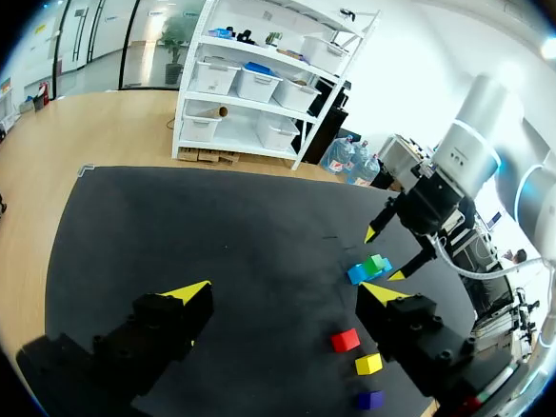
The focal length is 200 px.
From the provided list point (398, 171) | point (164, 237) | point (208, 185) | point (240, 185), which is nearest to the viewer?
point (164, 237)

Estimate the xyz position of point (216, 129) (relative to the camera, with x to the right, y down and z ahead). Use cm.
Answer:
(-53.2, -68.6, 158.0)

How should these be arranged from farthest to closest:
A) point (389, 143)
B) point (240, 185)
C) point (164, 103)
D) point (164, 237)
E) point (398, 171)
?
1. point (398, 171)
2. point (389, 143)
3. point (164, 103)
4. point (240, 185)
5. point (164, 237)

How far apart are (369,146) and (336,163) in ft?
2.94

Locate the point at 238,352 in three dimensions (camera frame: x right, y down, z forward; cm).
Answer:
(-5.2, 18.5, 20.6)

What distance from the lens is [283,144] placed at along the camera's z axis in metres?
1.70

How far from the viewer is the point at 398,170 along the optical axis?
287.7cm

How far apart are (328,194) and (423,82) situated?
110.98 inches

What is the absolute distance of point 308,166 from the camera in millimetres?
2071

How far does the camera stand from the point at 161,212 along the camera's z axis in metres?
0.30

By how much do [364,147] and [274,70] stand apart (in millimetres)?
1252

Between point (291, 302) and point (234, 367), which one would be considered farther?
point (291, 302)

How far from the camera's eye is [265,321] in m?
0.25

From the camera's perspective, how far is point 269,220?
1.262 feet

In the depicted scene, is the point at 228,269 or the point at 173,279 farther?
the point at 228,269

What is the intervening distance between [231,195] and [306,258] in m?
0.19

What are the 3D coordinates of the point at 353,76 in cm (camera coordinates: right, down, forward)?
(83.8, -149.4, 178.7)

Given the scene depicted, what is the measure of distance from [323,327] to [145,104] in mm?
2766

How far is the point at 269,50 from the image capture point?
1.07 meters

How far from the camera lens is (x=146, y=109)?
5.777 ft

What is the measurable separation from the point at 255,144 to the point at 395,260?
57.80 inches

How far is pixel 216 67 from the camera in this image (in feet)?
3.32
